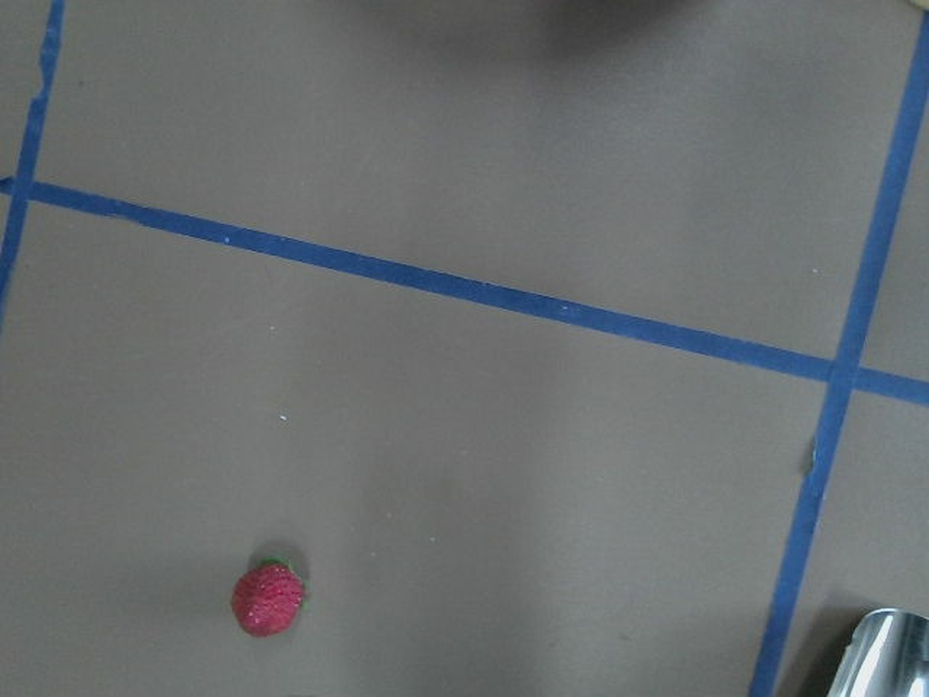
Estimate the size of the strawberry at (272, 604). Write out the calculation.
True size ~ 3.0 cm
Edges: (246, 575), (289, 623)
Apparent size = sqrt((289 - 246)**2 + (623 - 575)**2) = 64 px
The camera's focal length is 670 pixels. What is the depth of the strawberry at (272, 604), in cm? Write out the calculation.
Depth = focal length * true size / apparent size = 670 * 3.0 / 64 = 31.4 cm
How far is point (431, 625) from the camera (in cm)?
31.4
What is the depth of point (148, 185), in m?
0.324
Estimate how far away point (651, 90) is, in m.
0.295
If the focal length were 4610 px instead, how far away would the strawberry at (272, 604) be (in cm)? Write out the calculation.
Depth = focal length * true size / apparent size = 4610 * 3.0 / 64 = 216.1 cm
